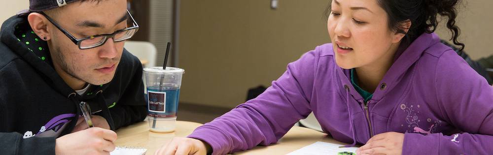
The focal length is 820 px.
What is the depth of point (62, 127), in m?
1.735
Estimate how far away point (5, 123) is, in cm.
161.4
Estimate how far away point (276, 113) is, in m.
1.842
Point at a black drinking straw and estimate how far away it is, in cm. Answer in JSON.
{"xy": [163, 76], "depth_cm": 187.2}
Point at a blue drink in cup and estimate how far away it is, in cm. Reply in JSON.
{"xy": [162, 97], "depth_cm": 184.5}
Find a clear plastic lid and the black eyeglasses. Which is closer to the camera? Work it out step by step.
Clear plastic lid: pixel (164, 71), depth ≈ 187.4 cm
Black eyeglasses: pixel (99, 37), depth ≈ 165.1 cm
Depths: 165.1 < 187.4
Closer to the camera: black eyeglasses
